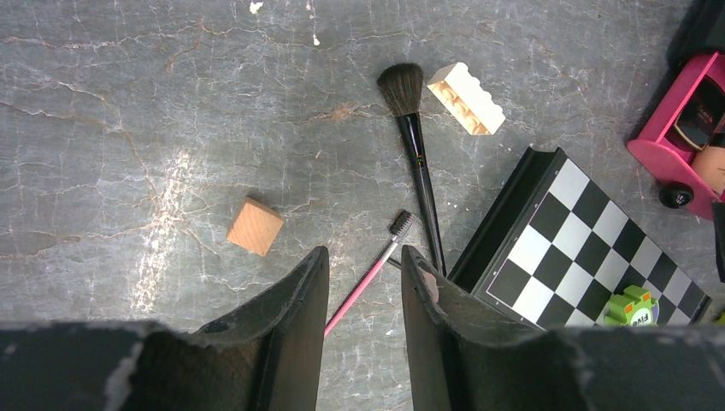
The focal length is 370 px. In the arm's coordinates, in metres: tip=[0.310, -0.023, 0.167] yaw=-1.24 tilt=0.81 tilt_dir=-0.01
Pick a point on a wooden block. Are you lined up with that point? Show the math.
Wooden block: pixel (257, 223)
Where the gripper would land if it went straight down: (301, 206)
Offset right in the picture ≈ -0.036 m
Offset up in the picture ≈ -0.006 m
Picture right, in the arm's axes = (cos(yaw), sin(yaw)) = (cos(-1.24), sin(-1.24)) = (0.325, -0.946)
Picture up, in the arm's axes = (-sin(yaw), cos(yaw)) = (0.946, 0.325)
Move = offset right · picture right + offset up · picture up = -0.036 · (0.325, -0.946) + (-0.006) · (0.946, 0.325) = (-0.017, 0.032) m
Target = tip + move = (0.310, -0.023) + (-0.017, 0.032) = (0.293, 0.009) m
Distance to move = √((-0.017)² + 0.032²) = 0.036 m
Lined up (within 0.02 m)? 0.036 ≥ 0.02, so no
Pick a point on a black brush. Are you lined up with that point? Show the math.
Black brush: pixel (401, 77)
Where the gripper would land if it went straight down: (301, 206)
Offset right in the picture ≈ 0.078 m
Offset up in the picture ≈ 0.100 m
Picture right, in the arm's axes = (cos(yaw), sin(yaw)) = (cos(-1.24), sin(-1.24)) = (0.325, -0.946)
Picture up, in the arm's axes = (-sin(yaw), cos(yaw)) = (0.946, 0.325)
Move = offset right · picture right + offset up · picture up = 0.078 · (0.325, -0.946) + 0.100 · (0.946, 0.325) = (0.120, -0.041) m
Target = tip + move = (0.310, -0.023) + (0.120, -0.041) = (0.430, -0.064) m
Distance to move = √(0.120² + (-0.041)²) = 0.127 m
Lined up (within 0.02 m)? 0.127 ≥ 0.02, so no
